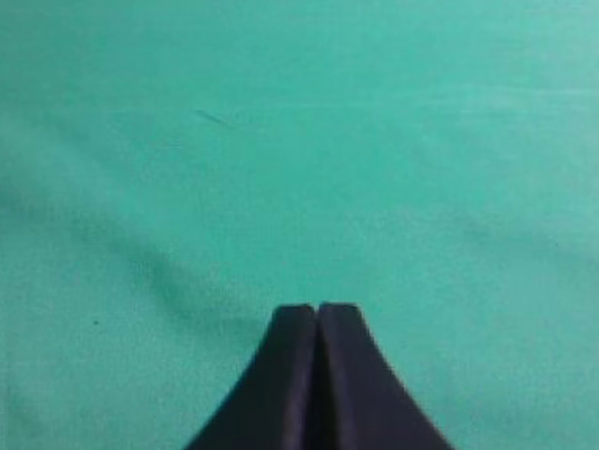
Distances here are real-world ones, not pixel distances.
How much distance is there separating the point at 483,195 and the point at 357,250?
6.2 cm

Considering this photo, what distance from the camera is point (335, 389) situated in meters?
0.094

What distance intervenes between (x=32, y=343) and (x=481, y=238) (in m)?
0.178

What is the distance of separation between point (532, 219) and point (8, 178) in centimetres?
23.2

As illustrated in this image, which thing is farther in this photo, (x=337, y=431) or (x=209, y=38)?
(x=209, y=38)

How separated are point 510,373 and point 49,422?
0.158m

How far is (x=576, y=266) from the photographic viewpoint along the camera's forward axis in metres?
0.302

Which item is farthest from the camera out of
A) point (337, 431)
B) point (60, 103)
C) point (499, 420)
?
point (60, 103)

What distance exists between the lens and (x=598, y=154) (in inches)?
13.57

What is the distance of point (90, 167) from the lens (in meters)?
0.357

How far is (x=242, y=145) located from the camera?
36.2cm

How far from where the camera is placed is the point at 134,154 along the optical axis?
1.184 ft

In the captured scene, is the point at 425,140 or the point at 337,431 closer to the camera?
the point at 337,431

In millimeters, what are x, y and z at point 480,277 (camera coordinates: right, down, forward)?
(70, 20, 300)

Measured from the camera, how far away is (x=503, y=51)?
0.406 m

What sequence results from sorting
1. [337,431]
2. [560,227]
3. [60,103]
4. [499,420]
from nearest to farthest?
[337,431] → [499,420] → [560,227] → [60,103]

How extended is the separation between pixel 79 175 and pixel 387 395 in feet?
0.945

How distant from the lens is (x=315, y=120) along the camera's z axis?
372 millimetres

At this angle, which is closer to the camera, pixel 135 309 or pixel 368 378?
pixel 368 378

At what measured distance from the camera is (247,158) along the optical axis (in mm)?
356

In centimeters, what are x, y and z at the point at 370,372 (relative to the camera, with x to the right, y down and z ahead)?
(0.9, 1.8, 9.7)

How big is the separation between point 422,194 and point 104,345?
0.143m

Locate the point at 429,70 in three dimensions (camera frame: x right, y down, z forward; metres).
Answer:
(0.068, -0.080, 0.396)
